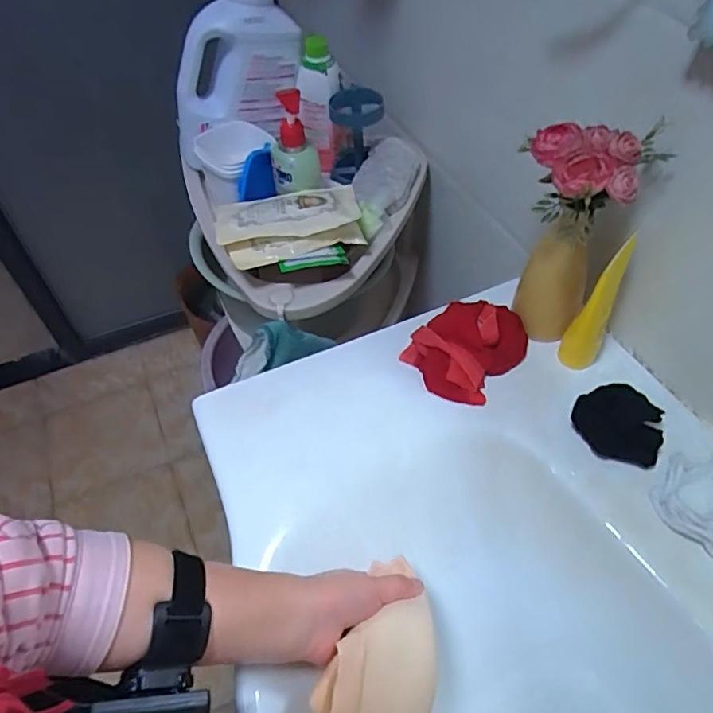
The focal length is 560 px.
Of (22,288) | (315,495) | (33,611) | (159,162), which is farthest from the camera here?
(22,288)

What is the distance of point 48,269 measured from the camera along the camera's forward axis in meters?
1.676

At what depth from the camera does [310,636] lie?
1.265 feet

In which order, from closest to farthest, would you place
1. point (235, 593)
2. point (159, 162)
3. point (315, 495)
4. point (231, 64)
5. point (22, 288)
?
point (235, 593) → point (315, 495) → point (231, 64) → point (159, 162) → point (22, 288)

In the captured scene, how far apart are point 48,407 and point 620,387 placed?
164.0 centimetres

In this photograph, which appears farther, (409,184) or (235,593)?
(409,184)

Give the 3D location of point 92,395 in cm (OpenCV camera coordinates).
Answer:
(-80.3, 12.0, 168.9)

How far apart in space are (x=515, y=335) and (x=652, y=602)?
277mm

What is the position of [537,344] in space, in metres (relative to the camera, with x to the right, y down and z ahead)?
(0.200, -0.013, 0.614)

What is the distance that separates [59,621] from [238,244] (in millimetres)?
438

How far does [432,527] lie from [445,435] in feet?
0.294

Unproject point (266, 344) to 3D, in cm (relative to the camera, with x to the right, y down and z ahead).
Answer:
(-10.4, -1.3, 63.9)

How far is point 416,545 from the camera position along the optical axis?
0.533 meters

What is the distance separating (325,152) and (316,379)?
43.6 cm

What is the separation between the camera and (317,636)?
1.277ft

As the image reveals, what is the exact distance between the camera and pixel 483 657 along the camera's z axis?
1.692 ft

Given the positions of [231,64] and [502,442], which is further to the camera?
[231,64]

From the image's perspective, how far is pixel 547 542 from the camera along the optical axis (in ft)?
1.704

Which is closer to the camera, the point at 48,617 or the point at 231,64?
the point at 48,617

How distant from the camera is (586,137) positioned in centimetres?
45.6

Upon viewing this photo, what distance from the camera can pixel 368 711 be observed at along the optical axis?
389mm

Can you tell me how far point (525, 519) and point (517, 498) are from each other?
2.0cm

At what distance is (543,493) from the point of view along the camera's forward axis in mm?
530
